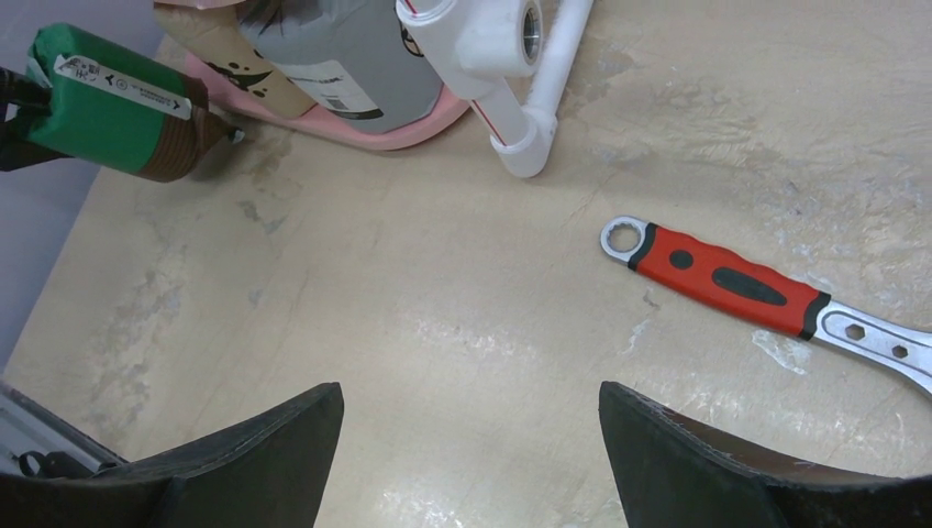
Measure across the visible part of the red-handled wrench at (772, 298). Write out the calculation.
Real span ≈ 3.1 cm
Endpoints: (762, 325), (782, 275)
Apparent span = √((782 − 762)² + (325 − 275)²) = 54 px
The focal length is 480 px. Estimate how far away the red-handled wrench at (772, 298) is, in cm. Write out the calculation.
Depth = focal length × real span / apparent span = 480 × 3.1 / 54 = 27.6 cm
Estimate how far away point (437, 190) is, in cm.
39.9
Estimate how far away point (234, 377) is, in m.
0.423
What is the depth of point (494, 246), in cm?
36.4
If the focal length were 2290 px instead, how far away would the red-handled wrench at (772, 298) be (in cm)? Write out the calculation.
Depth = focal length × real span / apparent span = 2290 × 3.1 / 54 = 131.5 cm
